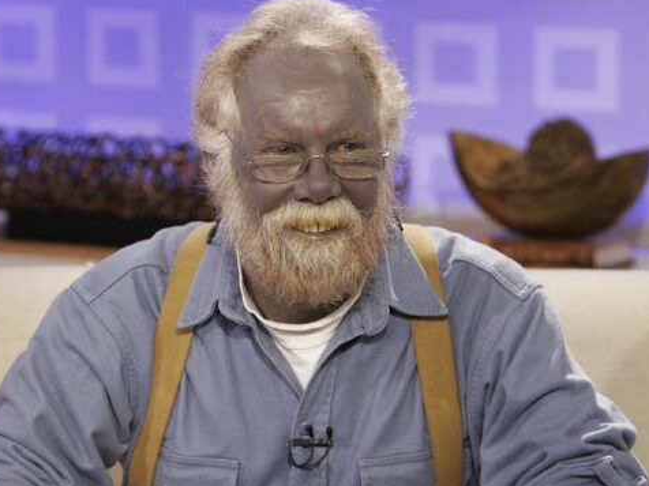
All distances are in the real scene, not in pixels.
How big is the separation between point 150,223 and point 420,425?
397cm

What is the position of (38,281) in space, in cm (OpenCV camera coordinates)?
(-52, 7, 521)

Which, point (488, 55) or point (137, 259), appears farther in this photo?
point (488, 55)

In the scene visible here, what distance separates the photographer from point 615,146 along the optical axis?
9.01 m

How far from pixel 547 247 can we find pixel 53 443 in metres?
3.56

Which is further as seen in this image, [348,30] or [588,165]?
[588,165]

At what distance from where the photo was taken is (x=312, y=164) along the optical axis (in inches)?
166

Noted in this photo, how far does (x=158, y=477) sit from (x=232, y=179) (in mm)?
487

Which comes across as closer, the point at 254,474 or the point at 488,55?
the point at 254,474

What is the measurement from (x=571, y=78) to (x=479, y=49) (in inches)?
13.9

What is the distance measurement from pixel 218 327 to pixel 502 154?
3.82 m

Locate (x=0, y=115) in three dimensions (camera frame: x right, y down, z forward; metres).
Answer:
(-1.17, -0.46, 10.41)

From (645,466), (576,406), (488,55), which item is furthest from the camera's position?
(488,55)

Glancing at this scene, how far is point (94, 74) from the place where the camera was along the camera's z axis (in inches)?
402

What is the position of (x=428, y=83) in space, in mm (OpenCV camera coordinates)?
(342, -523, 9474)

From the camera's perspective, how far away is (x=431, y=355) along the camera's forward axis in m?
4.39

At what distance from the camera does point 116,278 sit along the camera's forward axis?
4.48 meters

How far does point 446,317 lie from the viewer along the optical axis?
14.6 feet

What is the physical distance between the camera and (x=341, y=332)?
4.41 metres

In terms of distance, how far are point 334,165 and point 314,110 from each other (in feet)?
0.28

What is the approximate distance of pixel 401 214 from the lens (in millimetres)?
4786

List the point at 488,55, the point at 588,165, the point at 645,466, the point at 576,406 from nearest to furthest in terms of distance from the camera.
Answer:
the point at 576,406 < the point at 645,466 < the point at 588,165 < the point at 488,55

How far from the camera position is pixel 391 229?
4.65 m
